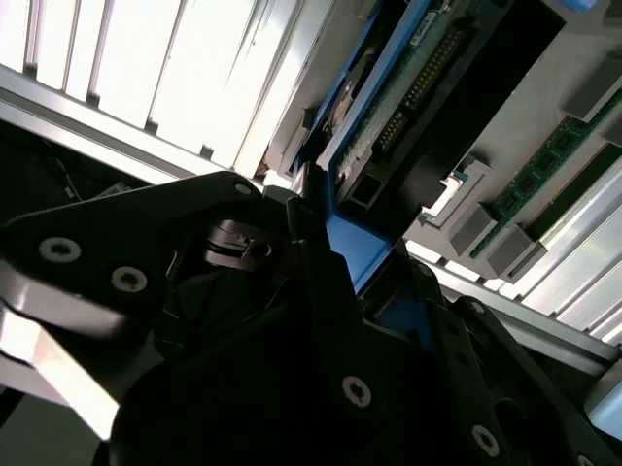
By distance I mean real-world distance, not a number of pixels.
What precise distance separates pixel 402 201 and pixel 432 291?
0.096ft

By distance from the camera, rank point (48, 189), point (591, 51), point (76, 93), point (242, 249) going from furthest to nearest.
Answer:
point (48, 189) > point (76, 93) > point (591, 51) > point (242, 249)

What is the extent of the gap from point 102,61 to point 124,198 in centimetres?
20.3

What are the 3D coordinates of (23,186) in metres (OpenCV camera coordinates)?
(-0.897, -0.139, 1.192)

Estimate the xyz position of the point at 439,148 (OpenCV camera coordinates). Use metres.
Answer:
(0.037, -0.024, 0.110)

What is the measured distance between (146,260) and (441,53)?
0.094 meters

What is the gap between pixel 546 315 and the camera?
33.3 centimetres

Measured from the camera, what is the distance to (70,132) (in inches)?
10.26

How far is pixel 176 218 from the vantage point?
0.087 metres

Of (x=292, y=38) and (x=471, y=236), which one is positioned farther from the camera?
(x=471, y=236)

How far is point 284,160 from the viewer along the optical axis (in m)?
0.241

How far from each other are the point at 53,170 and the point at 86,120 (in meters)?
1.110

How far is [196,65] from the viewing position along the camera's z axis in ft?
0.784

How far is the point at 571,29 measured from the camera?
0.218m

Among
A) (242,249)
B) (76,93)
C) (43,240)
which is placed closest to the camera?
(43,240)

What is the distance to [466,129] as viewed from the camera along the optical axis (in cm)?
10.7

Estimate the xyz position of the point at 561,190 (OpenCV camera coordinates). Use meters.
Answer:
(0.175, -0.028, 0.265)

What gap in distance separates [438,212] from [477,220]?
1.12 inches

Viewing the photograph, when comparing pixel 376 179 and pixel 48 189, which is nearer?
pixel 376 179

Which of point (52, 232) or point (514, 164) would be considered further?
point (514, 164)

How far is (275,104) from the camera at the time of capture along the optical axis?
25.0cm

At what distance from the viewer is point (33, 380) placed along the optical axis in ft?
0.238

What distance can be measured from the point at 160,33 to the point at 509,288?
320mm
